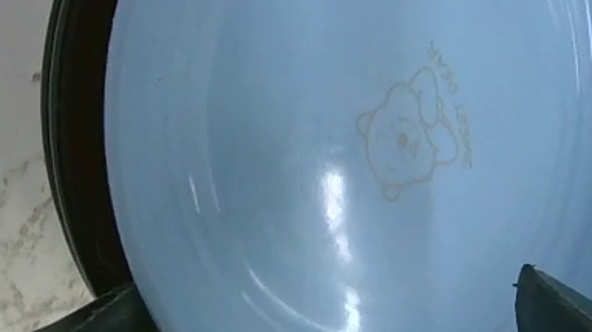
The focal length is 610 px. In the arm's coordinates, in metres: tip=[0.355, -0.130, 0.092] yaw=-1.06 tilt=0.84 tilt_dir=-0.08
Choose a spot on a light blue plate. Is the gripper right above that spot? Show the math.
Light blue plate: at (376, 68)
Going straight down, the gripper lands at: (288, 259)
Offset right in the image ≈ 0.032 m
Offset up in the image ≈ 0.053 m
Image right, in the arm's axes = (cos(yaw), sin(yaw)) = (cos(-1.06), sin(-1.06)) = (0.489, -0.872)
Image up, in the arm's axes = (-sin(yaw), cos(yaw)) = (0.872, 0.489)
Move = offset right × image right + offset up × image up = 0.032 × (0.489, -0.872) + 0.053 × (0.872, 0.489) = (0.062, -0.002) m
Target = tip + move = (0.355, -0.130) + (0.062, -0.002) = (0.417, -0.132) m
Distance to move = √(0.062² + (-0.002)²) = 0.062 m
Lined up (within 0.02 m)? 0.062 ≥ 0.02, so no
